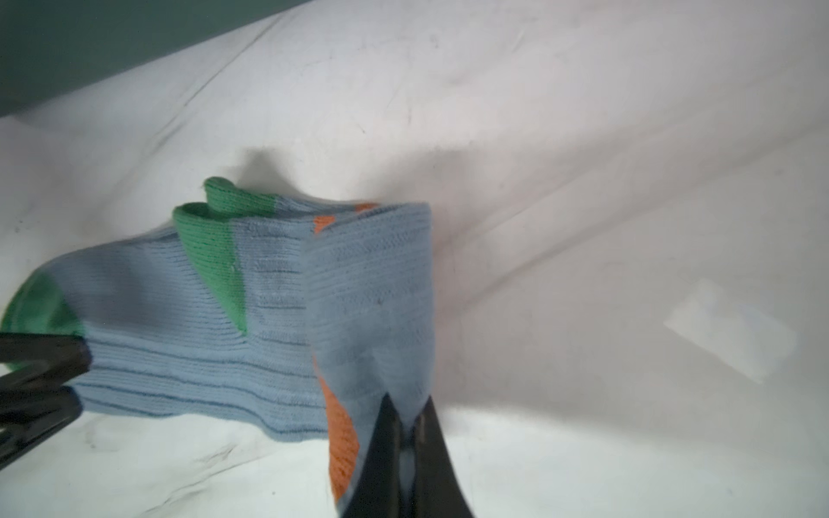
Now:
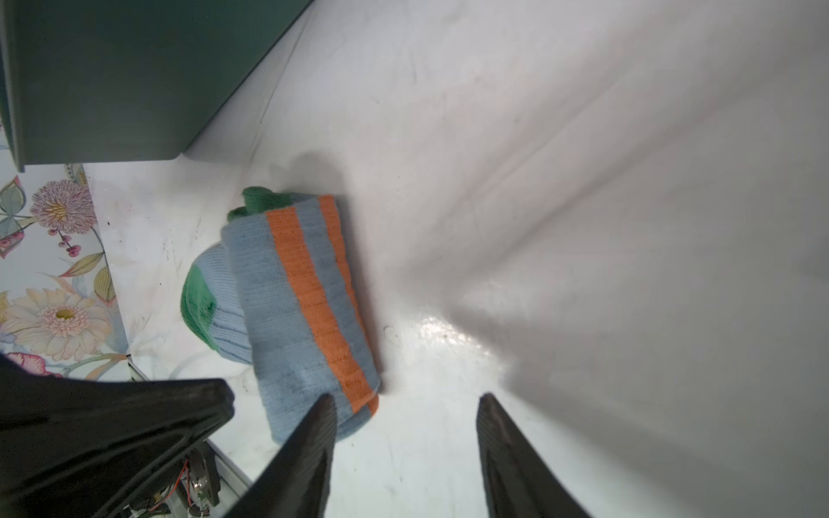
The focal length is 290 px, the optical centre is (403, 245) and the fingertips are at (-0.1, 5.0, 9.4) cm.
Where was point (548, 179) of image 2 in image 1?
[520, 240]
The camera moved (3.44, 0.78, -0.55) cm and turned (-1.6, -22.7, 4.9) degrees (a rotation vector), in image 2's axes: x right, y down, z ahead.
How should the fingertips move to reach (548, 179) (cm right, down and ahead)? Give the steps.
Match in image 1: (520, 240)
Lens distortion: small
Without the rotation = (520, 240) rotated by (1.6, 22.7, -4.9) degrees = (688, 210)
Shift in x = 688 - 548 = 140 px
Pixels from centre = 688 - 403 = 285 px
Depth = (focal length * move right - pixels from centre * move ahead) / shift = (290 * 3.44 - 285 * (-0.55)) / 140 = (997.6 - (-156.75)) / 140 = 1154.35 / 140 = 8.2 cm
Right of the camera = (x - centre x) * depth / focal length = (548 - 403) * 8.2 / 290 = 4.1 cm
Down from the camera = (y - centre y) * depth / focal length = (179 - 245) * 8.2 / 290 = -1.9 cm
Offset = (right, down, depth) - fingertips = (4.1, -1.9, 8.2) - (-0.1, 5.0, 9.4) = (4.2, -6.9, -1.2) cm
Would the fingertips close on that exact spot? no
